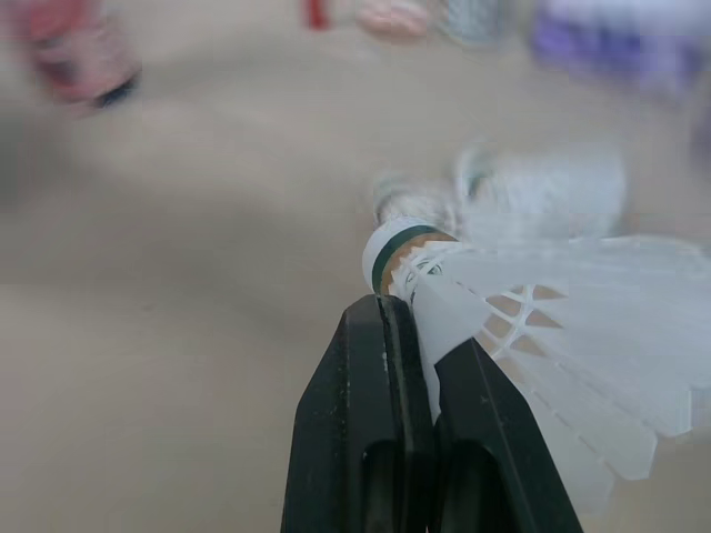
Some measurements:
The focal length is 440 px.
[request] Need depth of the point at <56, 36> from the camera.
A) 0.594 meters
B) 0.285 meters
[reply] B
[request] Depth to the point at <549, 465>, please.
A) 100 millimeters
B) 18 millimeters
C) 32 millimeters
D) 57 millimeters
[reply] D
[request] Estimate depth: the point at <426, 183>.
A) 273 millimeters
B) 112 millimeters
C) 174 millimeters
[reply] A
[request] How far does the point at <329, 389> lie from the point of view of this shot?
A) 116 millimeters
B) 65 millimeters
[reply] B
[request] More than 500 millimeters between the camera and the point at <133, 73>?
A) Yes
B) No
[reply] B
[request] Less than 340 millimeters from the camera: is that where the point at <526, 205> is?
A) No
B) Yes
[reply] B
